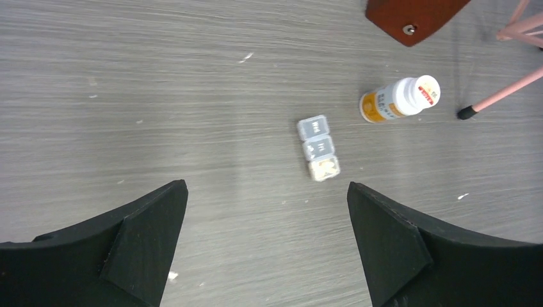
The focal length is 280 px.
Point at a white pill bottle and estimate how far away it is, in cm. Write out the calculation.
Pixel: (398, 100)
Edge pixels: (361, 115), (438, 85)
Size in pixels = sqrt((438 - 361)**2 + (115 - 85)**2) = 83 px
True size ~ 11.0 cm
Depth = focal length * true size / size in pixels = 280 * 11.0 / 83 = 37.1 cm
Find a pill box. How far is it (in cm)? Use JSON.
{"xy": [314, 127], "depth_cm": 37.7}
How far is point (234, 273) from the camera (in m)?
0.355
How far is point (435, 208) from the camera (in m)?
0.472
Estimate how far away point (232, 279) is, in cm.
35.4
